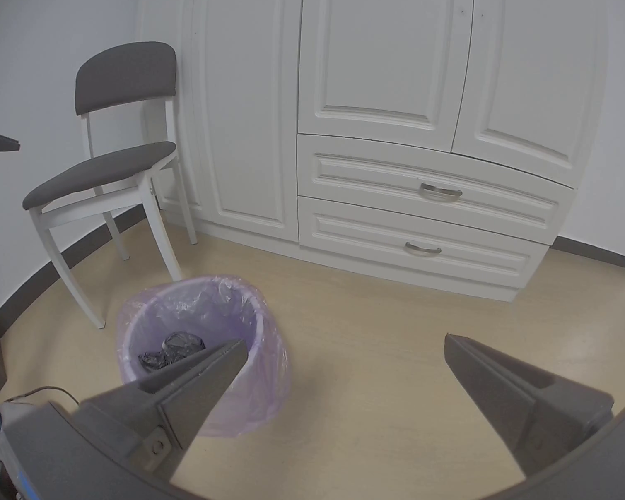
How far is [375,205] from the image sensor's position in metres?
0.56

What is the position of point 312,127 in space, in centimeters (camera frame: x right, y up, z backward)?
(-0.7, 31.6, -50.7)

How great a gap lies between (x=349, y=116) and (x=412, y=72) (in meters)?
0.18

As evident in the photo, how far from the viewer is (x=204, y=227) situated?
0.91 metres

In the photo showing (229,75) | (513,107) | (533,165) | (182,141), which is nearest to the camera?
(513,107)

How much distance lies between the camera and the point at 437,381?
416mm

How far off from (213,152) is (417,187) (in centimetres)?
66.3

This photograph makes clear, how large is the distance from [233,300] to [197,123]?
0.63 metres

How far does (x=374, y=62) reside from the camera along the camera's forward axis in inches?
14.35

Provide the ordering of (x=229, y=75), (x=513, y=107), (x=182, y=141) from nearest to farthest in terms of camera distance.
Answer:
(x=513, y=107) → (x=229, y=75) → (x=182, y=141)

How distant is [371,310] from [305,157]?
0.48 m

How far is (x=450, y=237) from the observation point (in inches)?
20.77

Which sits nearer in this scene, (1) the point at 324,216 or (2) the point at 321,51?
(2) the point at 321,51

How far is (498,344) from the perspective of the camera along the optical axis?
45.7 centimetres

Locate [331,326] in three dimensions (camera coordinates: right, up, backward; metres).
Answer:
(0.048, -0.209, -0.572)

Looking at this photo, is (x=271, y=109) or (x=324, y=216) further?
(x=324, y=216)

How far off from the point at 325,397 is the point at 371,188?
51.8cm

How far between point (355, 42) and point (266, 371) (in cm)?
66.4

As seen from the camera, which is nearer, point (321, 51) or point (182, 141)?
point (321, 51)

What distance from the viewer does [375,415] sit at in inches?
14.82

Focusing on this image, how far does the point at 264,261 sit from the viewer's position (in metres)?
0.80

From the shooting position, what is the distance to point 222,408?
0.754 feet

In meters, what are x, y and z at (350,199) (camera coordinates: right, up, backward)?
(0.105, 0.141, -0.584)
